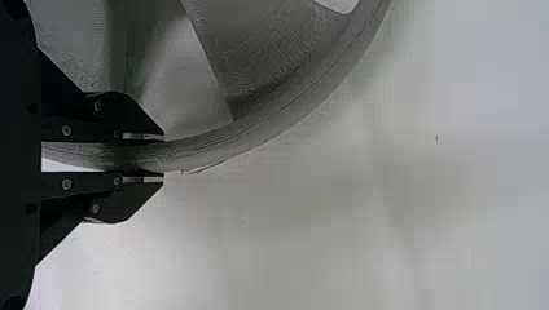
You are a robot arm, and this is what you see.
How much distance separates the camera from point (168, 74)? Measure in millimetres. 182mm
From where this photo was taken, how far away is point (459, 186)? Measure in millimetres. 193mm
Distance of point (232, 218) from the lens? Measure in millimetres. 189mm
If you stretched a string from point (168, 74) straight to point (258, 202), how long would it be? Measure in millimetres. 103mm
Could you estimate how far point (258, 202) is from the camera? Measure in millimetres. 189mm
